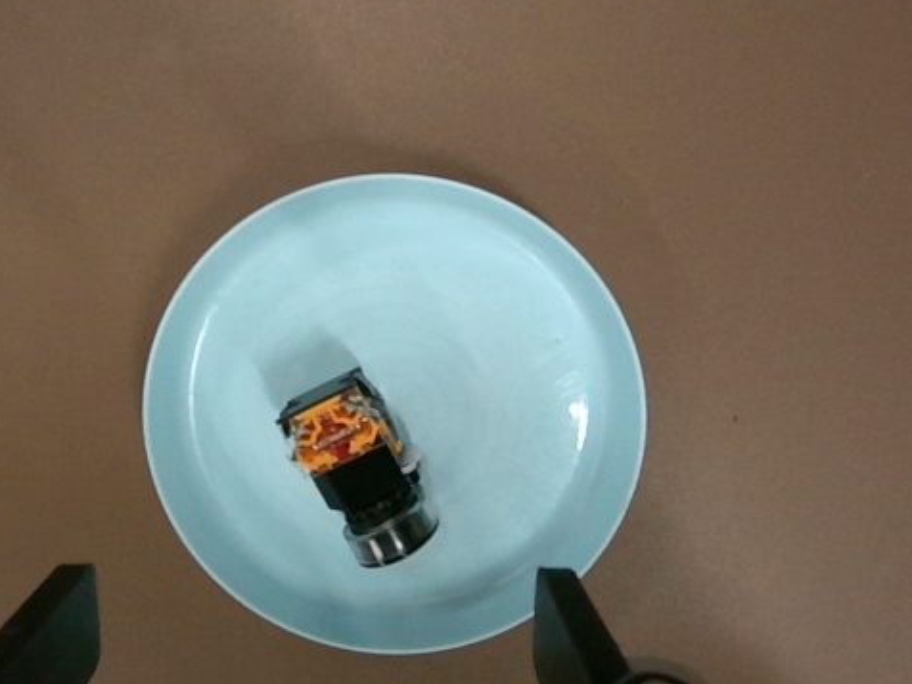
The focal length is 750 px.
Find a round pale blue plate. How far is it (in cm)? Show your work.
Position in the image: (418, 280)
Endpoints: (144, 413), (644, 413)
Size in the image = 644 − 144 = 500 px
Actual size ≈ 18.4 cm
Depth = focal length × actual size ÷ size in the image = 750 × 18.4 ÷ 500 = 27.6 cm
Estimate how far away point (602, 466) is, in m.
0.281
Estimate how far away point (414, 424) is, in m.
0.290
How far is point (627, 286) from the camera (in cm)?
27.9
